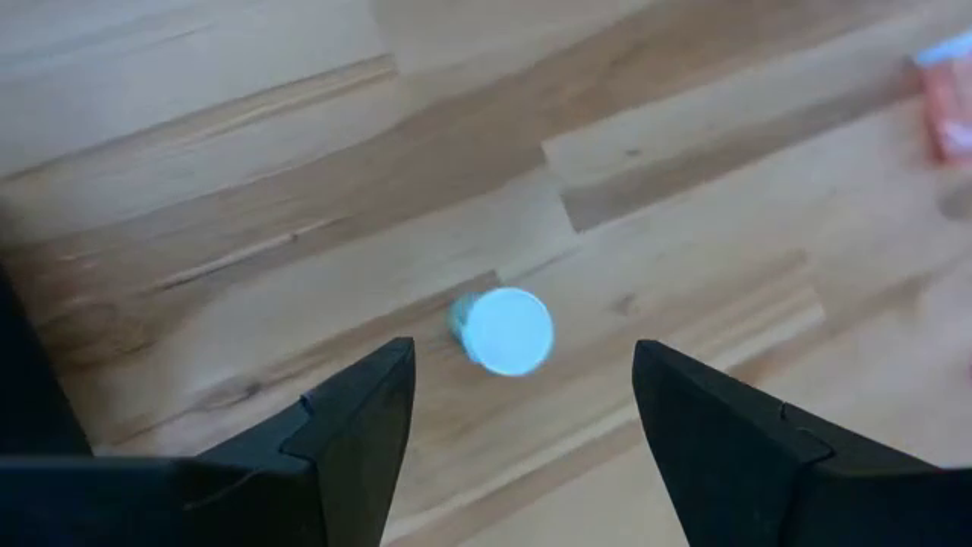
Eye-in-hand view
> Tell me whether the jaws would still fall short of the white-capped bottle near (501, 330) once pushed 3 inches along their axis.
No
